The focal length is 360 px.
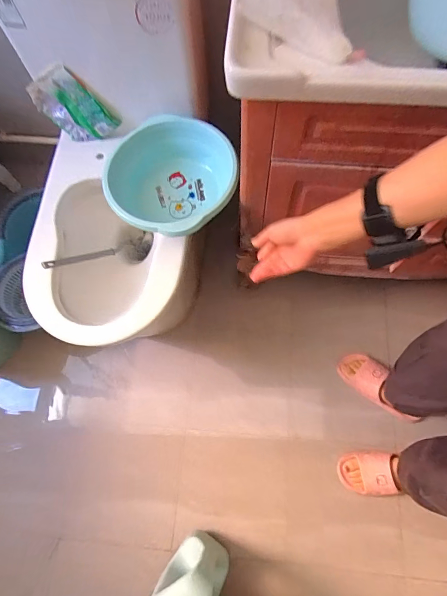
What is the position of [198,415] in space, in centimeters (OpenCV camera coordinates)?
(-7.3, 34.4, 107.9)

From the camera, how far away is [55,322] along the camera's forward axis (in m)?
0.783

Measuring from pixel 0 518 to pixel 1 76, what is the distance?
4.194ft

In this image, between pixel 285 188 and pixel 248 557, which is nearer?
pixel 285 188

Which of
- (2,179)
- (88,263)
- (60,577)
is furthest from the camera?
(2,179)

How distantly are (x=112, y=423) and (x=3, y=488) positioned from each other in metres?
0.335

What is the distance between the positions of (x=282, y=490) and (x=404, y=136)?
92.8 centimetres

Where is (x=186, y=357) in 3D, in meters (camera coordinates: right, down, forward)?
(-0.115, 0.182, 1.128)

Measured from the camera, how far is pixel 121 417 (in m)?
1.108

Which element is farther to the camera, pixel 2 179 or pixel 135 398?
pixel 2 179

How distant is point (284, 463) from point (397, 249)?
809mm

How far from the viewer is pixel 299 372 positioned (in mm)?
1115

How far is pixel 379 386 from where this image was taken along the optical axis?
1021mm

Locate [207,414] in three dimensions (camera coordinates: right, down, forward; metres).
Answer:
(-0.044, 0.341, 1.079)

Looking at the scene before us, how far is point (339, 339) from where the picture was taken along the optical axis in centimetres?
113.7

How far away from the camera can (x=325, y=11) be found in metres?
0.487

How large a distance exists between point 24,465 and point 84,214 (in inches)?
29.55

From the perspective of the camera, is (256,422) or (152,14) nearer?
(152,14)

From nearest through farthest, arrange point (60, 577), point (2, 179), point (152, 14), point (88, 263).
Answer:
point (152, 14) → point (88, 263) → point (60, 577) → point (2, 179)

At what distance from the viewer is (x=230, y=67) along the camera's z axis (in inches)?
17.61

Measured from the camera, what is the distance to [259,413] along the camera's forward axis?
3.540 ft

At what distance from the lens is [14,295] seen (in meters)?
1.064

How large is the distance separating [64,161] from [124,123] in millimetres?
195
